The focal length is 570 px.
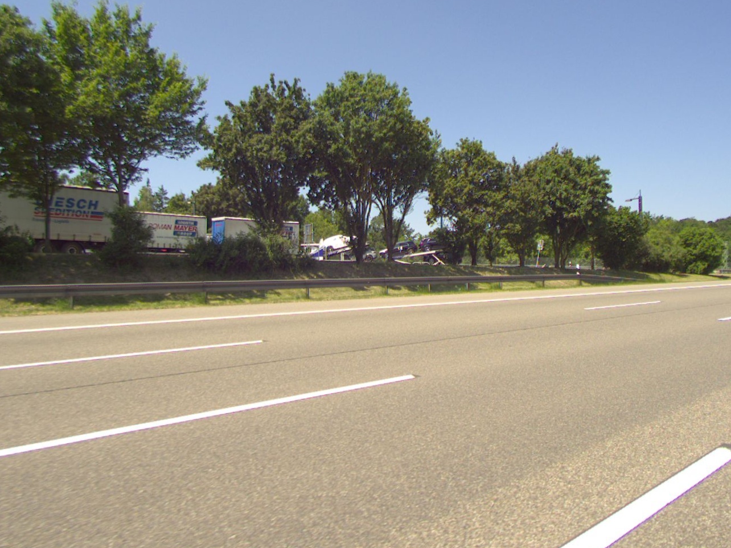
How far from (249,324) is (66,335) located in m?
3.66

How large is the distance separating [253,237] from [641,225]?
38.1 m

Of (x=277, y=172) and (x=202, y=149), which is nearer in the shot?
(x=202, y=149)

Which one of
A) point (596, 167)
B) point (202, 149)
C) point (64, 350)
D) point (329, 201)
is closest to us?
point (64, 350)

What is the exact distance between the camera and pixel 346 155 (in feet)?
97.0

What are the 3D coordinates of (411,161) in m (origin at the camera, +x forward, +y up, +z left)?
(32.99, 6.35, -2.67)

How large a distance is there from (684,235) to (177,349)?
202 ft

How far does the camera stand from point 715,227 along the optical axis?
214 feet

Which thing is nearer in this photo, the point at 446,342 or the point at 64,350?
the point at 64,350

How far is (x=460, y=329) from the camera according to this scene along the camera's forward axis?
1194 centimetres

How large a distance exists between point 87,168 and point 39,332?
15.7m

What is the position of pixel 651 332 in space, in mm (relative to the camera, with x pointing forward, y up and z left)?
(12082, -1172, -5961)

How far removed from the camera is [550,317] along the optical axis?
49.3 feet

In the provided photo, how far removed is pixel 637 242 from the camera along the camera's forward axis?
51.0m

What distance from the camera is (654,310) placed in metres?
17.1

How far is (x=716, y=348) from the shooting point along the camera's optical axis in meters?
9.92

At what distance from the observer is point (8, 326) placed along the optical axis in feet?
37.6

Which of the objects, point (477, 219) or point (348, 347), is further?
point (477, 219)

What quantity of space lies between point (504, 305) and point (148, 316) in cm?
1105

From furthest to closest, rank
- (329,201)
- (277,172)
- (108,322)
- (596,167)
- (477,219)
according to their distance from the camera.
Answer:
1. (596,167)
2. (477,219)
3. (329,201)
4. (277,172)
5. (108,322)

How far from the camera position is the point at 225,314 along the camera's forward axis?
47.5ft

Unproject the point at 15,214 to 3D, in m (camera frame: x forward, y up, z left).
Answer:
(27.90, 2.89, 17.74)

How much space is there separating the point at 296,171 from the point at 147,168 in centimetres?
782
